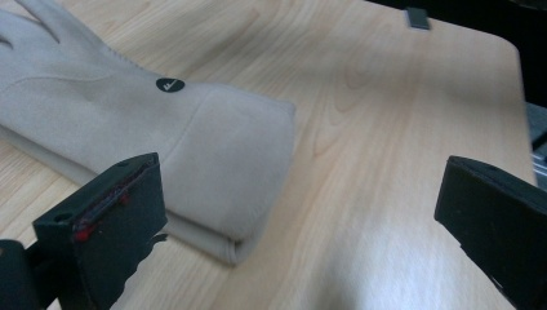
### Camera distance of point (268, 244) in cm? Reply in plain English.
Somewhere near 13.6 centimetres.

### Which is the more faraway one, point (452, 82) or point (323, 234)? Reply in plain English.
Point (452, 82) is the farther one.

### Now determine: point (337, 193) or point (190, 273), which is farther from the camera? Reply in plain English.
Point (337, 193) is deeper.

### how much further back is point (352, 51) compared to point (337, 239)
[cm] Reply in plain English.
Around 11.0 centimetres deeper.

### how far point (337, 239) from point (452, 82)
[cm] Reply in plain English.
~18.0 centimetres

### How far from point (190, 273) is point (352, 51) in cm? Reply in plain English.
22.1 centimetres or so.

